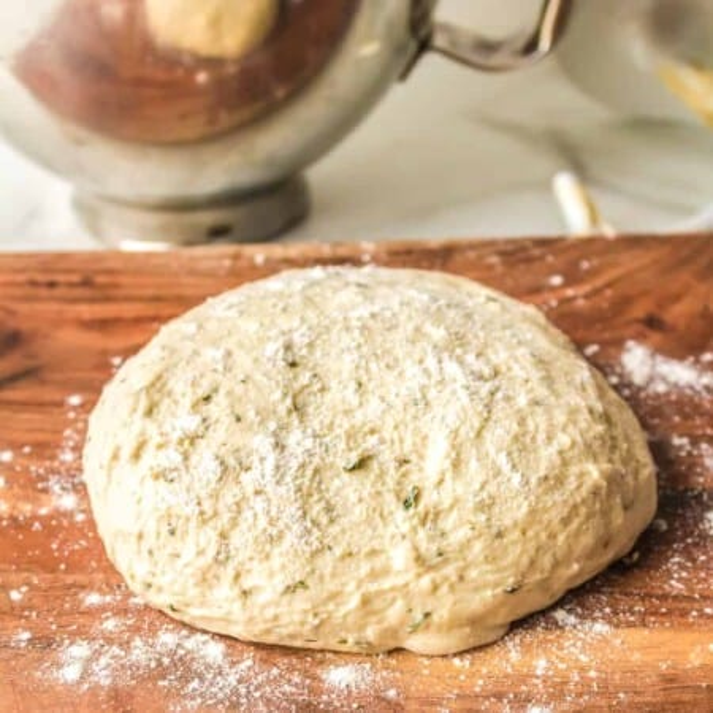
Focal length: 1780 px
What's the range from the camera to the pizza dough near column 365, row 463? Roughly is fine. 63 centimetres
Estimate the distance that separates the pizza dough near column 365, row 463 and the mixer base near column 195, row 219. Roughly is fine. 28 centimetres
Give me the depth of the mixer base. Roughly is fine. 88 centimetres
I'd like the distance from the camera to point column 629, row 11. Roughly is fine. 93 centimetres
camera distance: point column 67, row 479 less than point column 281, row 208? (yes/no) yes
